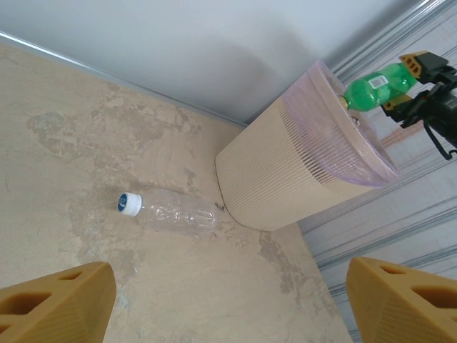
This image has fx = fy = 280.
If the white cap at column 129, row 204 were slid straight up to the top edge of the photo, would it still be in the right half?
no

Which sideways direction, right or left, would not bring the gripper nearer to the white cap at column 129, row 204 as the camera sees it?
right

